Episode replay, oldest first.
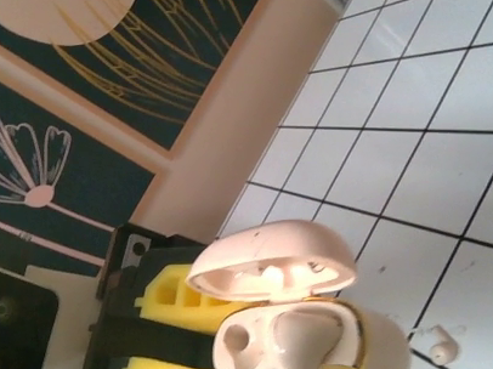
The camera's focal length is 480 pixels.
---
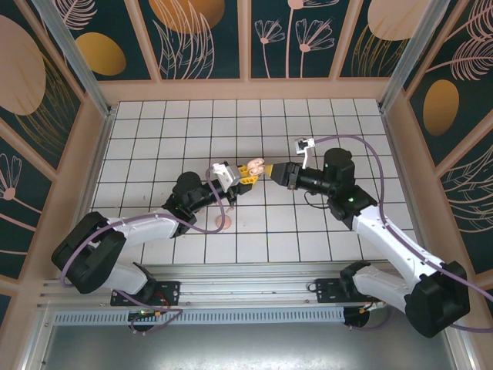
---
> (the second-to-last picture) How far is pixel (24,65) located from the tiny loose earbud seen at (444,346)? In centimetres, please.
about 63.0 cm
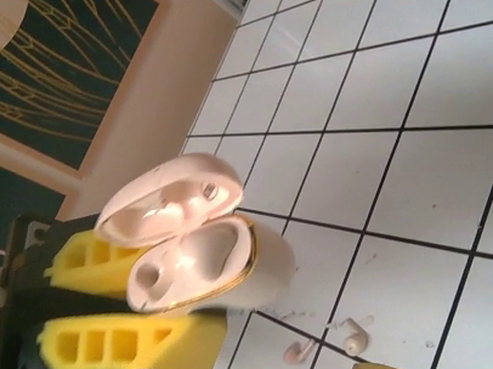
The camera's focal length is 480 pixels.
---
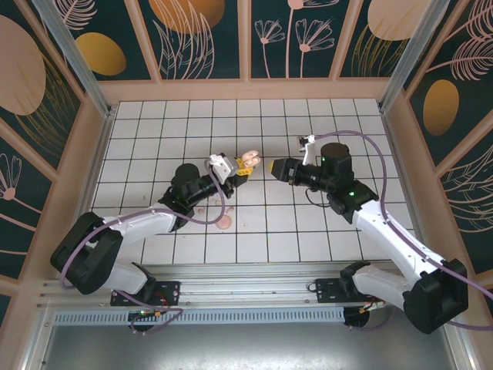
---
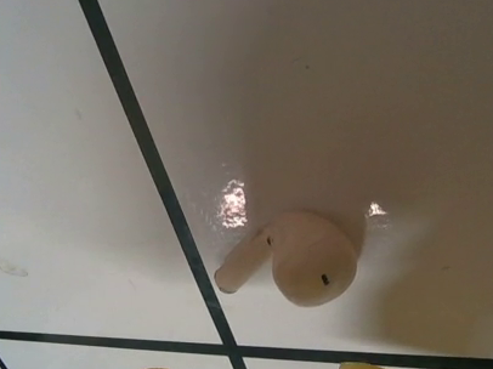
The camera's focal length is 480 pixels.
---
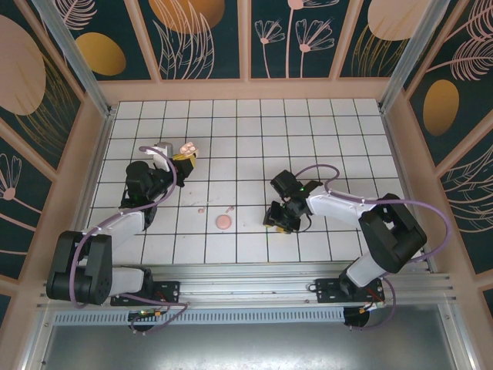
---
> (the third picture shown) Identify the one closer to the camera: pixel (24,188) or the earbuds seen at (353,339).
the earbuds seen at (353,339)
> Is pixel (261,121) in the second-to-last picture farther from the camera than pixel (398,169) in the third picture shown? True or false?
false
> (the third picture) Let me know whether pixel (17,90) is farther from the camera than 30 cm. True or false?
true
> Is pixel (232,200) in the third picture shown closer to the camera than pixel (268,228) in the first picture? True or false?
false
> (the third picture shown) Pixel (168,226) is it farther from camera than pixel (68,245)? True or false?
false
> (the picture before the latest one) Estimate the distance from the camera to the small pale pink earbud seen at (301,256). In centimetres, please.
about 8.6 cm
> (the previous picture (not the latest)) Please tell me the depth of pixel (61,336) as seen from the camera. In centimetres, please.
about 14.2 cm
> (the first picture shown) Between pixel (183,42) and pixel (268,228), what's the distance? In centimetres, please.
about 69.9 cm
